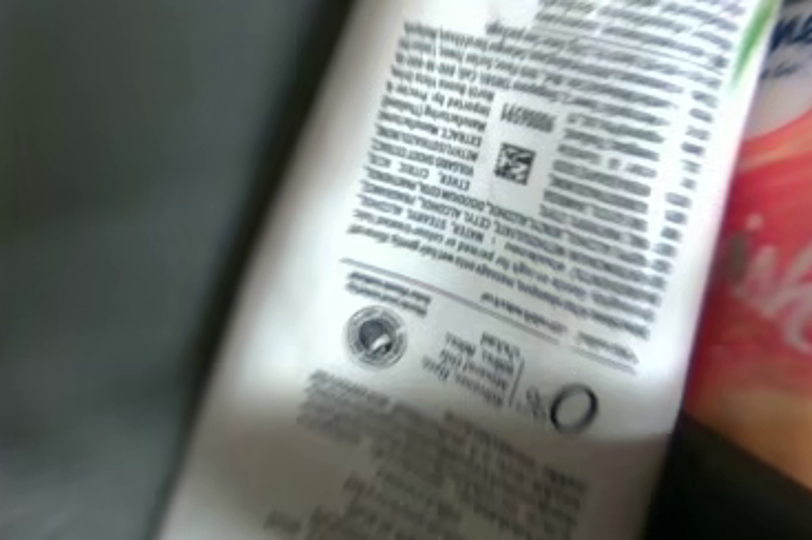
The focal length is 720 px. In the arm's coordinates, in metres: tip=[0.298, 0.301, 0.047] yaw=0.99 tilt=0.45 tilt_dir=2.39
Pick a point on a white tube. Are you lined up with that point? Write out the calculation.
White tube: pixel (436, 423)
Spot straight below the gripper: (292, 451)
Gap right in the picture ≈ 0.016 m
Gap up in the picture ≈ 0.007 m
Picture right, in the arm's axes = (cos(yaw), sin(yaw)) = (cos(0.99), sin(0.99)) = (0.549, 0.836)
Picture up, in the arm's axes = (-sin(yaw), cos(yaw)) = (-0.836, 0.549)
Move = gap right × picture right + gap up × picture up = 0.016 × (0.549, 0.836) + 0.007 × (-0.836, 0.549) = (0.003, 0.017) m
New position = tip + move = (0.298, 0.301) + (0.003, 0.017) = (0.301, 0.318) m
Length of the move = √(0.003² + 0.017²) = 0.017 m
Lined up (within 0.02 m)? 0.017 < 0.02, so yes
